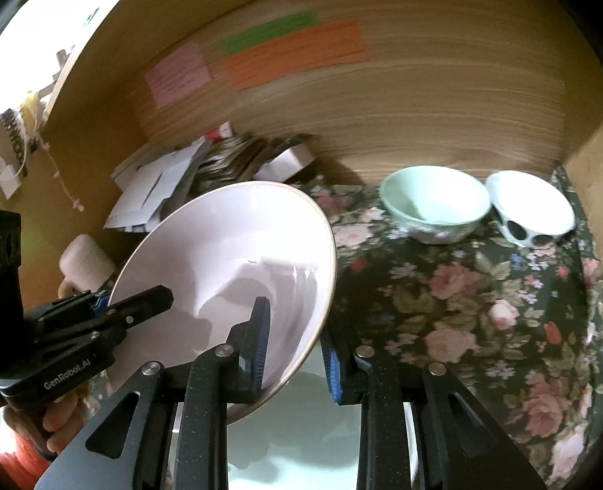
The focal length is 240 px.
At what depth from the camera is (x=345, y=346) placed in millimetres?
80

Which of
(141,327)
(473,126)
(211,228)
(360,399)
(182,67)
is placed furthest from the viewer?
(182,67)

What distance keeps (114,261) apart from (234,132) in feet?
1.066

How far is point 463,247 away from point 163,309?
0.308 m

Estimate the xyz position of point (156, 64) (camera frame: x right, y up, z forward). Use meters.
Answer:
(-0.258, 0.331, 0.283)

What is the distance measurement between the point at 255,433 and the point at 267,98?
415 millimetres

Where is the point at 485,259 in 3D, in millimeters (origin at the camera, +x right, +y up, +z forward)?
(213, -16, 218)

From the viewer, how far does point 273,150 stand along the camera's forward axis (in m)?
0.315

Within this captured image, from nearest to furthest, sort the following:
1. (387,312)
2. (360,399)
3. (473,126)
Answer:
1. (360,399)
2. (387,312)
3. (473,126)

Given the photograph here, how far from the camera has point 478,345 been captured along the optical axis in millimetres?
159

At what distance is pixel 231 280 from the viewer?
16.7cm

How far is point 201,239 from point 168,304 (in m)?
0.056

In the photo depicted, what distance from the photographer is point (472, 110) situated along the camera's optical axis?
0.226 metres

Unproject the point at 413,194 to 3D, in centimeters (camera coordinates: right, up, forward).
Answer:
(16.3, 7.4, 31.7)

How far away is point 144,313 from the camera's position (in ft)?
0.424

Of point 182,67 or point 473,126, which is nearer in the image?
point 473,126

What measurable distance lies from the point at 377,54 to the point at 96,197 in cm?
51.3

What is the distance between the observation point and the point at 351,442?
0.448 feet

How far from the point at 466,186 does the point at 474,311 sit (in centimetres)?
17.6

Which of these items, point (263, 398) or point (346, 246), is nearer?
point (263, 398)

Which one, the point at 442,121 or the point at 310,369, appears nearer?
the point at 310,369

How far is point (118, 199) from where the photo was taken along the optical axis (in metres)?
0.366

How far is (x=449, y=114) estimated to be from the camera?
0.246 meters
